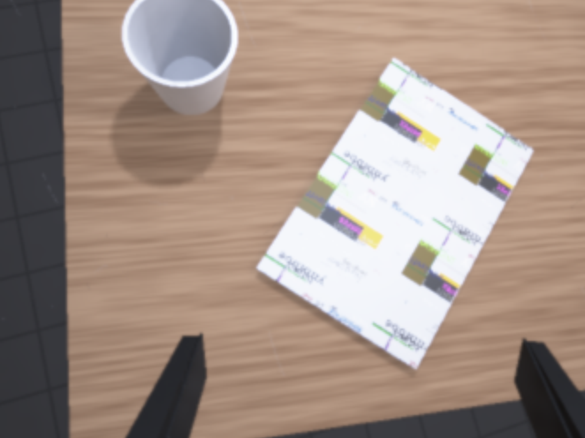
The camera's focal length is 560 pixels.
The cup near (x=182, y=45) lies at roughly 47 centimetres from the camera.
Measured from the camera, the book near (x=398, y=212) is 48 centimetres away.
Of the spot at (x=212, y=83) and the spot at (x=395, y=48), the more remote from the camera is the spot at (x=395, y=48).
The spot at (x=287, y=16) has a depth from the camera of 51 centimetres.
Measured from the camera, the spot at (x=94, y=299) is 45 centimetres away.
A straight line from the cup near (x=182, y=45) to the spot at (x=303, y=392) would be 31 centimetres long.
In this image, the depth of the spot at (x=37, y=339) is roughly 45 centimetres.
The spot at (x=37, y=339) and the book near (x=398, y=212) sit about 31 centimetres from each other.
